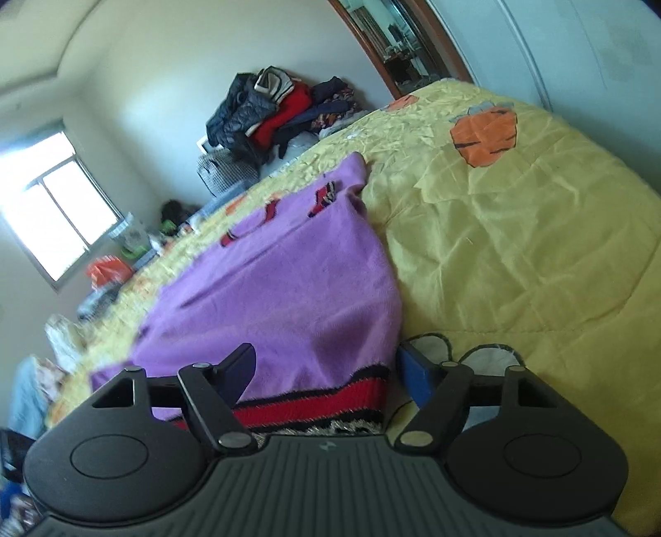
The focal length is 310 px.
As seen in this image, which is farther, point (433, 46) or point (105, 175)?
point (433, 46)

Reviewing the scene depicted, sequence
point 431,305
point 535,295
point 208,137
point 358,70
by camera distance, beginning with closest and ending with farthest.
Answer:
point 535,295 < point 431,305 < point 358,70 < point 208,137

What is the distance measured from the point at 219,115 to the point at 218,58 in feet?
2.041

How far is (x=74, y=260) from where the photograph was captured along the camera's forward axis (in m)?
2.058

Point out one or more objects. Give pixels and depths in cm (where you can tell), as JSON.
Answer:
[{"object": "window", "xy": [50, 207]}, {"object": "quilt", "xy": [517, 256], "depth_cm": 14.9}]

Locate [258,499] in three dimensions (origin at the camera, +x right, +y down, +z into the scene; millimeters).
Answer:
(-11, 36, 40)

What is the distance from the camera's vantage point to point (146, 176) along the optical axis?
294.1 cm

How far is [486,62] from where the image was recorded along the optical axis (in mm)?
889

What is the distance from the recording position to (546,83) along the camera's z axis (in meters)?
0.516

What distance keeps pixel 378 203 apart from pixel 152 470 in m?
0.300

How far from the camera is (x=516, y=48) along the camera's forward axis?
55.8 cm

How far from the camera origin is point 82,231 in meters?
2.199

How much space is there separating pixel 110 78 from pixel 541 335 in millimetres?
3882

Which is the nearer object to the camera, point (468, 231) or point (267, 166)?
point (468, 231)

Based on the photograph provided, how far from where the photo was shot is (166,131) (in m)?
2.599

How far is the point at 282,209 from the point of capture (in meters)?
0.493

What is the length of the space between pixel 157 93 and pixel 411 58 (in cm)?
316.4

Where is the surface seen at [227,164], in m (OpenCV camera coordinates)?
(-0.748, -0.837, 2.089)
